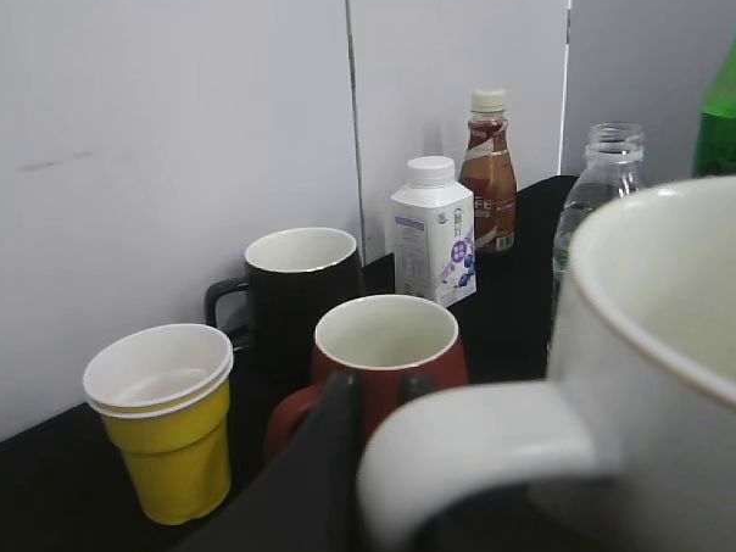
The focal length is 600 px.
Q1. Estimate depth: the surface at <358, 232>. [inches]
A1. 23.1 in

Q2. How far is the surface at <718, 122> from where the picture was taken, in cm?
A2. 45.8 cm

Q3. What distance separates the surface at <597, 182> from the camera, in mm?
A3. 351 mm

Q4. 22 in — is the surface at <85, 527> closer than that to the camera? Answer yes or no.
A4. yes

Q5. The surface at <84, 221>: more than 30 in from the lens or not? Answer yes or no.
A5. no

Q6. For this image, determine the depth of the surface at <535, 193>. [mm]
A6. 786 mm

